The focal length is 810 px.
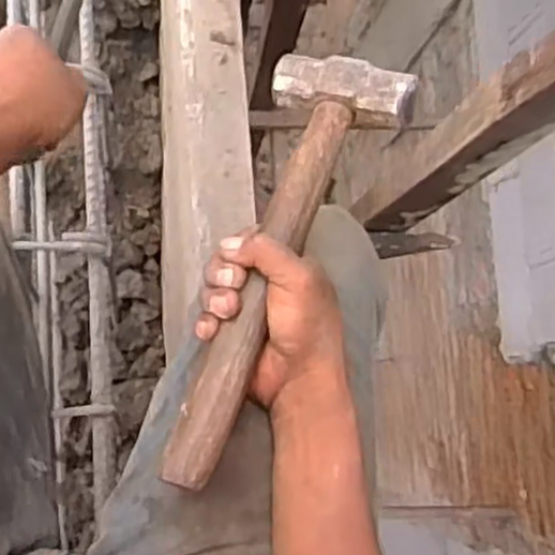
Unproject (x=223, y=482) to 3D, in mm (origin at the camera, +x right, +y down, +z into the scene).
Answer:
(-35, 132, 519)

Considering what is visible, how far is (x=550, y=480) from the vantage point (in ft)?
6.385

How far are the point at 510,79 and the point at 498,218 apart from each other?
1612mm

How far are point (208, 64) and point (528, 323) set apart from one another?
1.553m

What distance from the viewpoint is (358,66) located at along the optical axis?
1.849 ft

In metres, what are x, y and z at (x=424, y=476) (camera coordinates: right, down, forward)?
(0.523, 0.706, 2.859)

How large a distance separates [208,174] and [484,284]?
1.807 metres

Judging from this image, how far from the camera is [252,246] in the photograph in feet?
1.641

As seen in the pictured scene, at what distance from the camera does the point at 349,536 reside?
1.532 feet

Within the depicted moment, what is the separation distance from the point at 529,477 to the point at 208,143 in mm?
1685

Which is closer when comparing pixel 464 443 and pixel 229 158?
pixel 229 158

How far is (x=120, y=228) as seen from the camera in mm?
917

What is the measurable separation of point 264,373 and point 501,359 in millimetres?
1858

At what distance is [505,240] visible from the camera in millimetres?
2169

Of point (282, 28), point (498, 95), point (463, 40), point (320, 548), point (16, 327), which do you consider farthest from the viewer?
point (463, 40)

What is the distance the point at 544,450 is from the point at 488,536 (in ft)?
1.388

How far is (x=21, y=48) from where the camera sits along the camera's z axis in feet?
1.603

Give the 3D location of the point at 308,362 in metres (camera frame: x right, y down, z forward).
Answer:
(0.019, 0.052, 0.490)

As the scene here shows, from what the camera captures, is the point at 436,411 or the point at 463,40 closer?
the point at 463,40

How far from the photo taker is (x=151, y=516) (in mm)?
526

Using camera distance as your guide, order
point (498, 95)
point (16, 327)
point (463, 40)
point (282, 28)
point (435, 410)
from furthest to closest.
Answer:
point (435, 410)
point (463, 40)
point (282, 28)
point (498, 95)
point (16, 327)

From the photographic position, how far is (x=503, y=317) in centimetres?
216.9

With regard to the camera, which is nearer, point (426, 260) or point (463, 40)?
point (463, 40)
